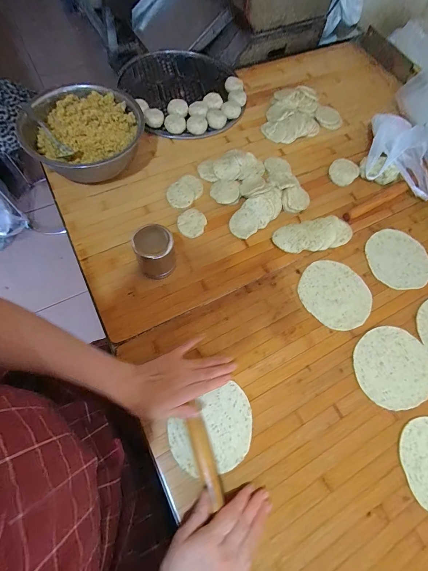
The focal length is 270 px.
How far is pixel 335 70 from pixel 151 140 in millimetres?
577

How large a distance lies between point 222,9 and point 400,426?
102.9cm

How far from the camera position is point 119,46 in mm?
1762

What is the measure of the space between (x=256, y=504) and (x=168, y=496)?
0.118m

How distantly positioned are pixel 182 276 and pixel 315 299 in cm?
24.6

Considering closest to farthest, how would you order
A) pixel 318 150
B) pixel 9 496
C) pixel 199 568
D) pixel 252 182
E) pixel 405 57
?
pixel 9 496 → pixel 199 568 → pixel 252 182 → pixel 318 150 → pixel 405 57

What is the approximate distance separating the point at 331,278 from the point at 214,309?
0.232 meters

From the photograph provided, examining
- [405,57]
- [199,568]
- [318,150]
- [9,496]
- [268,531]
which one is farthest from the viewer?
[405,57]

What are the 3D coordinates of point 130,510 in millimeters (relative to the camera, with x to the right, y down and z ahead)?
(-113, 303, 366)

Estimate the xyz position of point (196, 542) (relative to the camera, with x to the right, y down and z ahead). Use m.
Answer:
(-0.020, 0.298, 0.316)

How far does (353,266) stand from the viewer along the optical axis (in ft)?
1.747

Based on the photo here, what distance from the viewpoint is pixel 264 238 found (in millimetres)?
545

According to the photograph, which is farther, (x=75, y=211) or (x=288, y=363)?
(x=75, y=211)

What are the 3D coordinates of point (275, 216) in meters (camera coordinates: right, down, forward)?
(0.125, -0.141, 0.557)

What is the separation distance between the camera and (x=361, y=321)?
0.484m

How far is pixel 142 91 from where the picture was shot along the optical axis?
744 millimetres

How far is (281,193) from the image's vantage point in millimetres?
562

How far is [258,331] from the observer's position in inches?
18.38

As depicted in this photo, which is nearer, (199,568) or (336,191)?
(199,568)

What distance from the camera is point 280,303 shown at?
0.491 metres

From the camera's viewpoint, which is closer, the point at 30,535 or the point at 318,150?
the point at 30,535

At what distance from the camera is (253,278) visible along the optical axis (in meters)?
0.510

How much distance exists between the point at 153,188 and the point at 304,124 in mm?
393
